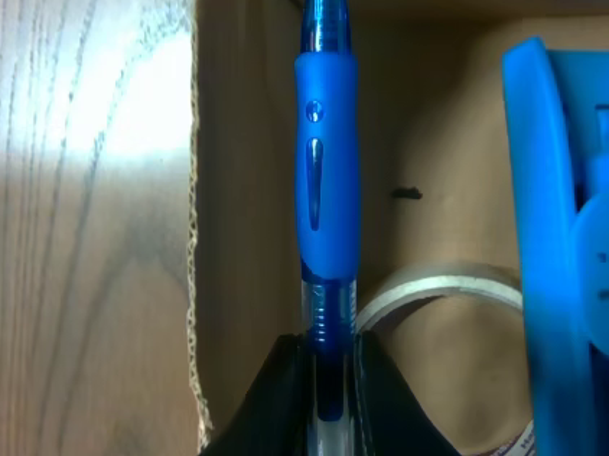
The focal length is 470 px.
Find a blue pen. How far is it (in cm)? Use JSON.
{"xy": [326, 62], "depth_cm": 8.0}
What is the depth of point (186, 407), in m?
0.209
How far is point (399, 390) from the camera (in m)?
0.070
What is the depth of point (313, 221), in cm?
8.4
